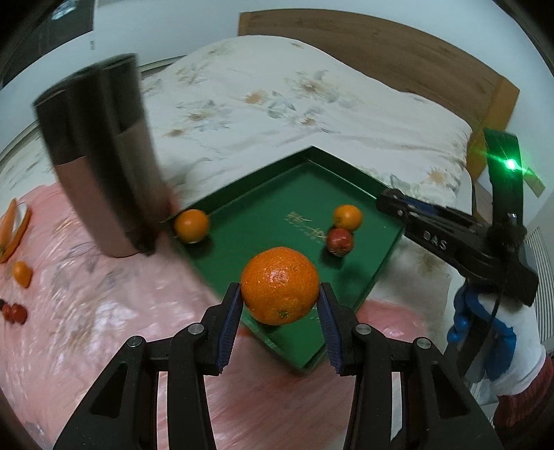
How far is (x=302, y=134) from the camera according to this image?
0.44 meters

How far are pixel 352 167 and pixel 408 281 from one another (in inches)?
8.39

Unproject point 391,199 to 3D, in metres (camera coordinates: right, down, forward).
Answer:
(0.114, -0.034, 0.190)

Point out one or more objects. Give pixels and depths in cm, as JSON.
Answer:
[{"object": "green tray", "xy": [381, 270], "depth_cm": 21.2}]

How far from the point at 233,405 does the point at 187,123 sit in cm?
55.1

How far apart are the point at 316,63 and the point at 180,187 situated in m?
0.69

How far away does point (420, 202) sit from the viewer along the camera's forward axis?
0.602ft

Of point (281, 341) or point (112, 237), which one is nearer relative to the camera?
point (281, 341)

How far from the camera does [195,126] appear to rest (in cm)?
43.0

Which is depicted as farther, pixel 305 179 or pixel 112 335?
pixel 305 179

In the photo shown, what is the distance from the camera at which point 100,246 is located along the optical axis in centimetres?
21.3

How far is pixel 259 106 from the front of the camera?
0.53 metres

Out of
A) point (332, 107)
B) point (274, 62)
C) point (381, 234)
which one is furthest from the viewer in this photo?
point (274, 62)

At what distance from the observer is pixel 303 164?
378 millimetres

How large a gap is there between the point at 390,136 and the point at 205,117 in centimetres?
48.9

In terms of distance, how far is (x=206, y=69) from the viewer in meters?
0.63

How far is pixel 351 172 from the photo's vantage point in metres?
0.35

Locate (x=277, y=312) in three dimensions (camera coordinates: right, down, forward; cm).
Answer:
(0.0, 3.9, 10.0)
